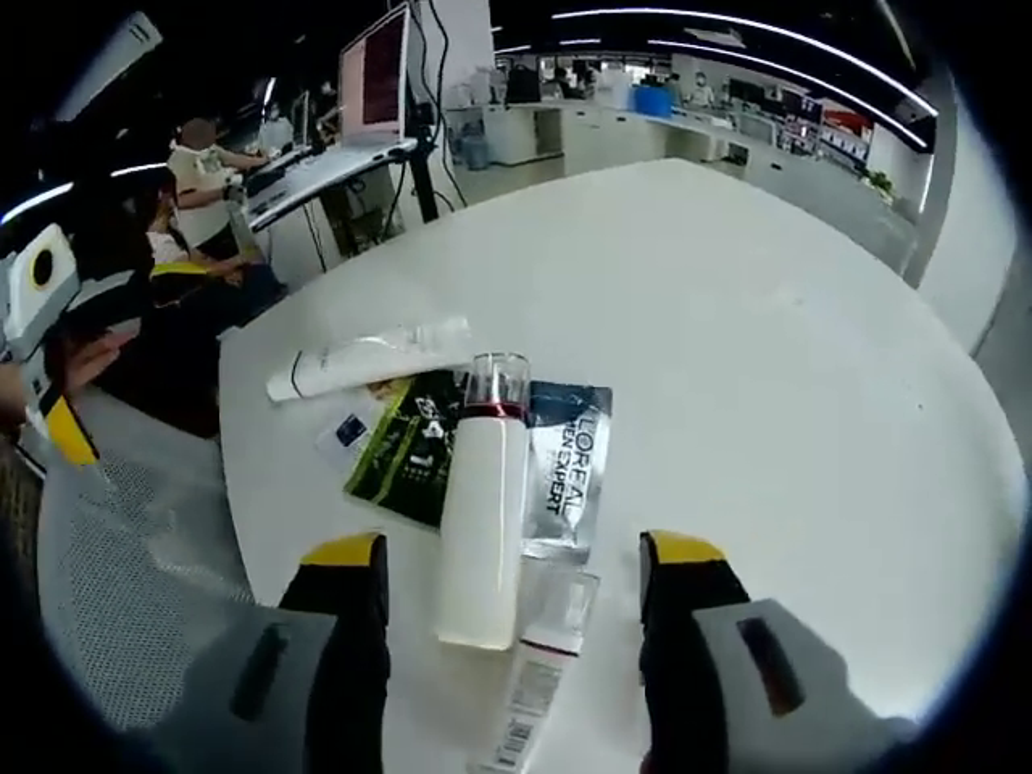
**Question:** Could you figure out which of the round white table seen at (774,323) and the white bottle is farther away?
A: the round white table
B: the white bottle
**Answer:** A

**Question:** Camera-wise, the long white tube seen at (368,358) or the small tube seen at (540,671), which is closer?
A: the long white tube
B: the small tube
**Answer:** B

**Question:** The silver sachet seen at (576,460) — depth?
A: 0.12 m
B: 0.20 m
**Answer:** B

